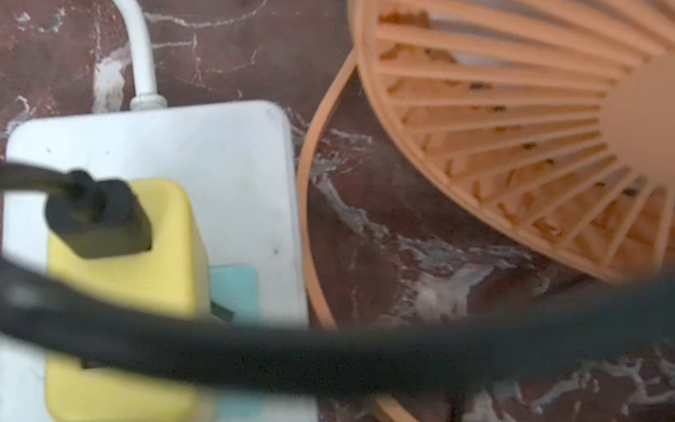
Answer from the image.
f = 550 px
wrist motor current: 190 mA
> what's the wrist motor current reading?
190 mA
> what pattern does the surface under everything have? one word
Marbled
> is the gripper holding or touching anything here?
No gripper visible, so can't tell
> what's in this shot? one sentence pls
A yellow adapter with a black plug in it sits on a white power strip, next to an orange fan on a dark reddish marbled surface, with a blurry black cable across the front.
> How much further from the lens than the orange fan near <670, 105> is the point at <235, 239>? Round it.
3 centimetres
